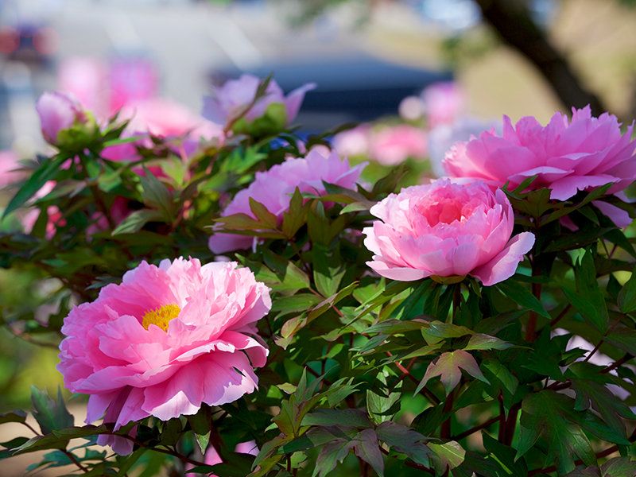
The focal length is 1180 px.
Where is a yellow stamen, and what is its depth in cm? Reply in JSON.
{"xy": [160, 316], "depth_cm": 93.7}
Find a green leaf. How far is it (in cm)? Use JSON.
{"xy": [588, 293], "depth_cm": 92.4}
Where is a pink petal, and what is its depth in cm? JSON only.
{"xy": [505, 260], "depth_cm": 86.7}
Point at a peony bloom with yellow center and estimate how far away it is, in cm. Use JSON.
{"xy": [165, 343], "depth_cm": 87.6}
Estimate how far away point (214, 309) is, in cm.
90.0
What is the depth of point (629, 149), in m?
0.956
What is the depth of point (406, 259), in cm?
88.1
